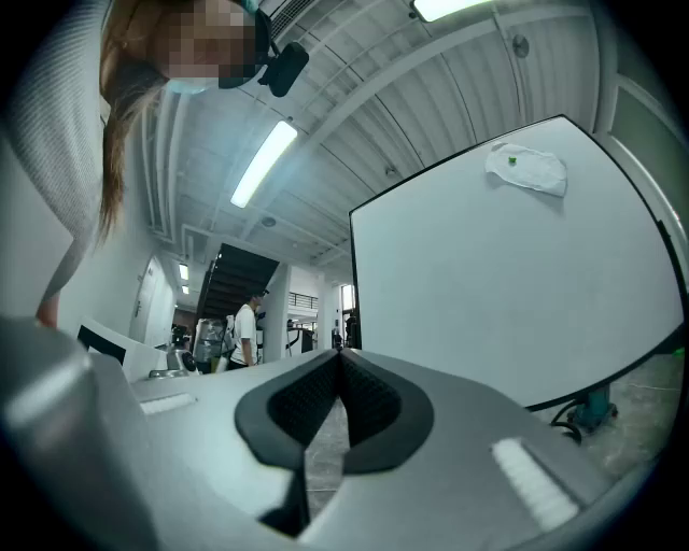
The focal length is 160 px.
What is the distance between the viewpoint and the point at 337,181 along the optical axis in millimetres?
1761

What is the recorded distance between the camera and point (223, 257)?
2588 mm

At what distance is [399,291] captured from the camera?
50.6cm

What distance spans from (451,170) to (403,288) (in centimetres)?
48.0

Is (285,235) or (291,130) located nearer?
(291,130)

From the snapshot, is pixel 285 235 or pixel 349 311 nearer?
pixel 285 235

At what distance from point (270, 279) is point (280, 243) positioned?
99.7 centimetres

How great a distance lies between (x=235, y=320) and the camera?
1492 mm

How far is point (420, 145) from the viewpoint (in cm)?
132.5

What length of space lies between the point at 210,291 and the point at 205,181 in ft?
7.214

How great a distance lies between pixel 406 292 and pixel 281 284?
116.41 inches

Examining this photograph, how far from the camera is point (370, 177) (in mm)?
1715

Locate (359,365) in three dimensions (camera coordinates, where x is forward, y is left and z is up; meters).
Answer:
(0.086, -0.009, -0.055)

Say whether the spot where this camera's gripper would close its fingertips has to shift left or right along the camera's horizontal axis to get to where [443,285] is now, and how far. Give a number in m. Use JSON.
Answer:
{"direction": "right", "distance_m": 0.295}

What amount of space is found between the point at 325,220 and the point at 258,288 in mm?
2156

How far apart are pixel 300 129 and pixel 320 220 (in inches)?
50.87

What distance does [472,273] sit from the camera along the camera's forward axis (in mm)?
377

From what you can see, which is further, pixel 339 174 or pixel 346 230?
pixel 346 230

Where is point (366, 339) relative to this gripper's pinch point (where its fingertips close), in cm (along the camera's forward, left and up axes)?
(42.2, -8.9, -18.2)

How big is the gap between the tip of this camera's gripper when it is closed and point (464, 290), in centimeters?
43.4

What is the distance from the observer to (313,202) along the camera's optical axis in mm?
2043

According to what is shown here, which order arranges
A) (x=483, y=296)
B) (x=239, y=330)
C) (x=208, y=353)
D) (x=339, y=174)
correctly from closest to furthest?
(x=483, y=296), (x=239, y=330), (x=339, y=174), (x=208, y=353)

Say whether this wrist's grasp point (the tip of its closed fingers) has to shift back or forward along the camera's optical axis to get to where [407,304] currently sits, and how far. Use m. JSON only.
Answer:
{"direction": "forward", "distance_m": 0.371}

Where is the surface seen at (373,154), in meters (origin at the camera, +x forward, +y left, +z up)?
(1.452, -0.312, 1.200)

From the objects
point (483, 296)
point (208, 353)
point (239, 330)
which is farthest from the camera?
point (208, 353)

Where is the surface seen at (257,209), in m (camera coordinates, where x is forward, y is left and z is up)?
(1.837, 1.064, 0.773)

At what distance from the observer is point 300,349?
9.431 ft
